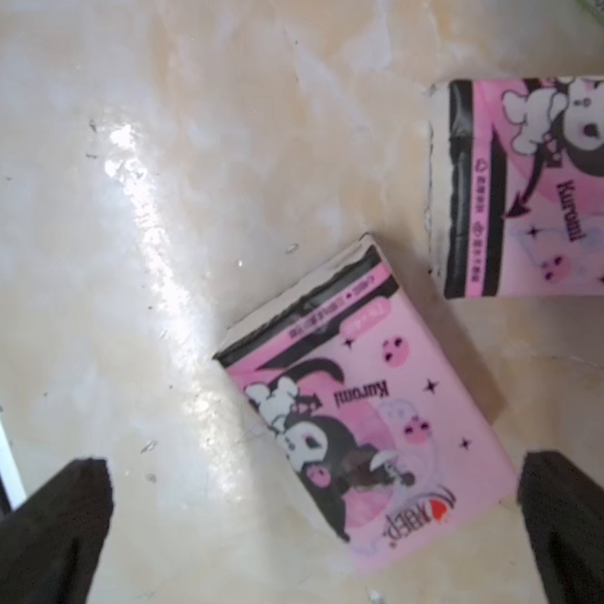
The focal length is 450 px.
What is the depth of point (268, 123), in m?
0.140
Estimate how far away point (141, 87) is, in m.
0.140
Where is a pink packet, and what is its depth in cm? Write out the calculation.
Location: (335, 361)
Opposite edges: (291, 465), (446, 360)
Apparent size = sqrt((446 - 291)**2 + (465 - 360)**2) = 187 px
Real size ~ 5.0 cm
Distance from the camera = focal length * real size / apparent size = 450 * 5.0 / 187 = 12.0 cm
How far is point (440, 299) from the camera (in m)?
0.144
